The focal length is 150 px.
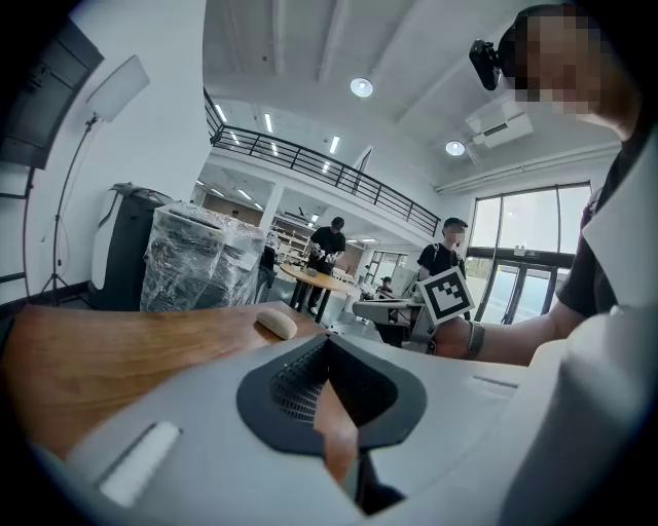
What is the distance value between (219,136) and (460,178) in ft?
24.15

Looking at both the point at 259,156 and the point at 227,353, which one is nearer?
the point at 227,353

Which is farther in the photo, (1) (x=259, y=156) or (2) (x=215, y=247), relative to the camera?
(1) (x=259, y=156)

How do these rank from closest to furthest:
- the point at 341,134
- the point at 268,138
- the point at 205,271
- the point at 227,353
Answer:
1. the point at 227,353
2. the point at 205,271
3. the point at 268,138
4. the point at 341,134

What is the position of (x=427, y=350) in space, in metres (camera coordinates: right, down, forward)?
(0.151, 0.138, 0.193)

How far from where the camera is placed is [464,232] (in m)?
1.24

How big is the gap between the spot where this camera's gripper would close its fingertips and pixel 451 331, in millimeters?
192

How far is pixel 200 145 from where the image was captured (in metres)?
1.46

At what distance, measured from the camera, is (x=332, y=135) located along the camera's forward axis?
439.7 cm

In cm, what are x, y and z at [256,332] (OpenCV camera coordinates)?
(-23.4, 23.9, 46.2)

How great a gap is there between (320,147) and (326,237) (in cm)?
486.5

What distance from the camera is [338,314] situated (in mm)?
3054

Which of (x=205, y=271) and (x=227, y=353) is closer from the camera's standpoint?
(x=227, y=353)

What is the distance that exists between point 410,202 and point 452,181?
188.2 centimetres

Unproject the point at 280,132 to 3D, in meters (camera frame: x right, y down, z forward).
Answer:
(-1.807, -4.916, 4.829)

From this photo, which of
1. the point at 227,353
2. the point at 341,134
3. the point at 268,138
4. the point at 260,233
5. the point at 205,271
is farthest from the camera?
the point at 341,134

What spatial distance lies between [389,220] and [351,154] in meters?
2.97

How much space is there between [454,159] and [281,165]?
5425 millimetres

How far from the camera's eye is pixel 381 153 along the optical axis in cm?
419.5

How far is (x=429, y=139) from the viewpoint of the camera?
11.745 ft

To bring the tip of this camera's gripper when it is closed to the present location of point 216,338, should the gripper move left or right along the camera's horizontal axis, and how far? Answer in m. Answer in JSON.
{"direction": "left", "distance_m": 0.313}

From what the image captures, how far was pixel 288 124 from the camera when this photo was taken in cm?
439.2

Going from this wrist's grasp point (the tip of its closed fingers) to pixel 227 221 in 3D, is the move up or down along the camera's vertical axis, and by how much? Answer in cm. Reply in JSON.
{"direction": "up", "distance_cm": 24.2}

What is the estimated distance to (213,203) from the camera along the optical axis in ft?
17.60

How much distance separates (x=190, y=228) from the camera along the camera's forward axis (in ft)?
1.61

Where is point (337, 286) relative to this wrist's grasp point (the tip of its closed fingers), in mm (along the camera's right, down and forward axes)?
(121, 273, 1827)

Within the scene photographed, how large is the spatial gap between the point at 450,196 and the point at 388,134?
2.97 meters
